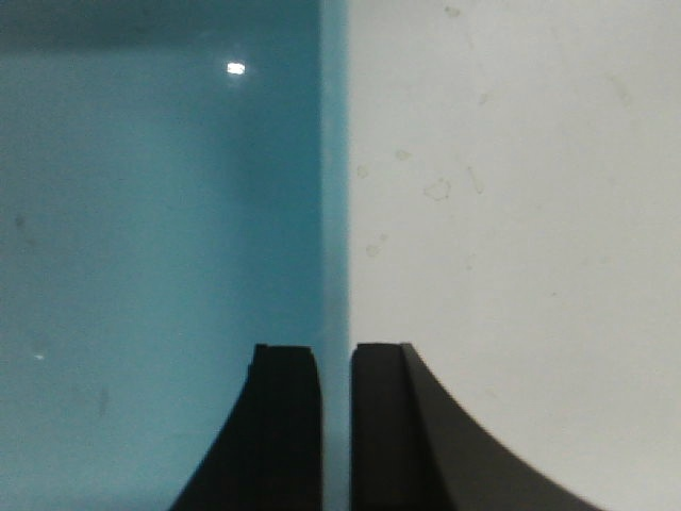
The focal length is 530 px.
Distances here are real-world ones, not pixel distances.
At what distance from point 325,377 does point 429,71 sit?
0.129 meters

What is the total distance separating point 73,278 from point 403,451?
15.9 cm

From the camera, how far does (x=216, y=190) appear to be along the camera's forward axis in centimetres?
19.6

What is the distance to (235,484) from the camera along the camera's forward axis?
7.2 centimetres

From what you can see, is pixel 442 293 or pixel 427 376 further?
pixel 442 293

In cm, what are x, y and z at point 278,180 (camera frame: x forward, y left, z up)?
(19.6, 2.2, 2.2)

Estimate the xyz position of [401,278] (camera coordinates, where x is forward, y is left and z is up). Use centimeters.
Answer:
(20.4, -2.5, -1.5)

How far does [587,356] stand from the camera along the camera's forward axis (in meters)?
0.209

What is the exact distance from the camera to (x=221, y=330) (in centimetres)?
20.0

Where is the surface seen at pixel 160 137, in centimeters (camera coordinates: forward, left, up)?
(19.5, 6.5, 3.7)

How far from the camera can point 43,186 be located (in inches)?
7.74

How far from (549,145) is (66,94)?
0.182m

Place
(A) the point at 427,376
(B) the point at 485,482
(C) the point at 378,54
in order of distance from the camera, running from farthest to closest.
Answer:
(C) the point at 378,54
(A) the point at 427,376
(B) the point at 485,482

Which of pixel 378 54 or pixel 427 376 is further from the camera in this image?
pixel 378 54

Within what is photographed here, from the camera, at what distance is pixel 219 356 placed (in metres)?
0.200

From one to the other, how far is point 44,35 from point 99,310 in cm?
10.3

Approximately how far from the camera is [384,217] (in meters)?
0.201

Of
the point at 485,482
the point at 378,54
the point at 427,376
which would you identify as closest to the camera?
the point at 485,482

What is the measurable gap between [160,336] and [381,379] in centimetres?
12.6

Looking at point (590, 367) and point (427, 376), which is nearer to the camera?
point (427, 376)

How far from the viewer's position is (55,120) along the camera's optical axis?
196mm

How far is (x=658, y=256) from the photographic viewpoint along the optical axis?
0.679ft

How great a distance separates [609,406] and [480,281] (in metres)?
0.072
